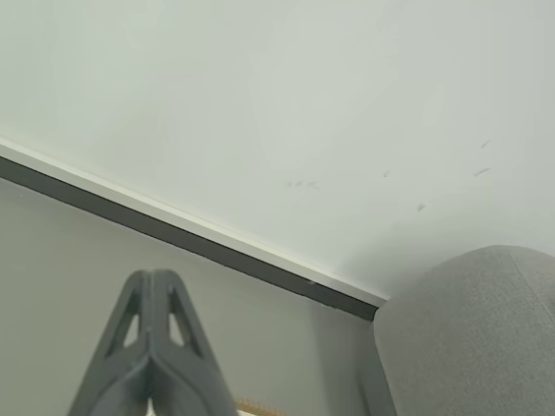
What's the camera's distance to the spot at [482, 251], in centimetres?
73.8 centimetres or so.

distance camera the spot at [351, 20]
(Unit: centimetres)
65.5 centimetres.

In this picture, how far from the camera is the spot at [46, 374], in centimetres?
It's roughly 51.8 centimetres from the lens.

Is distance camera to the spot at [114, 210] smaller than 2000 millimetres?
yep

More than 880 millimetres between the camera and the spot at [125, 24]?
nope

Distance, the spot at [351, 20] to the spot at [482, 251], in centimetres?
~35.7 centimetres

